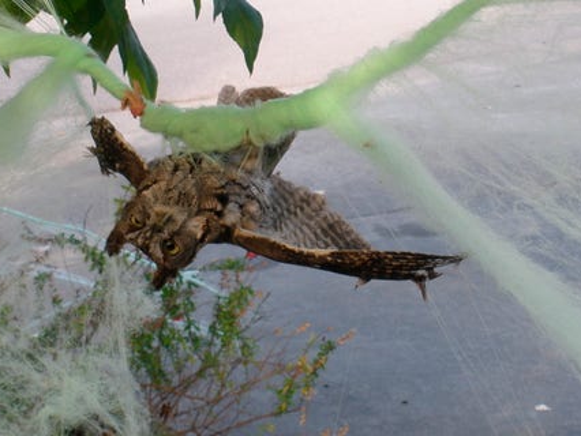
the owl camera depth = 840 millimeters
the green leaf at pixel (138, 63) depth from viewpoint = 1130 millimeters
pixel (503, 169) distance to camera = 789 millimeters
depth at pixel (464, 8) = 732 millimeters
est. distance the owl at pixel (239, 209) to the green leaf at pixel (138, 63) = 325 millimeters
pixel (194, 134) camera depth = 811 millimeters
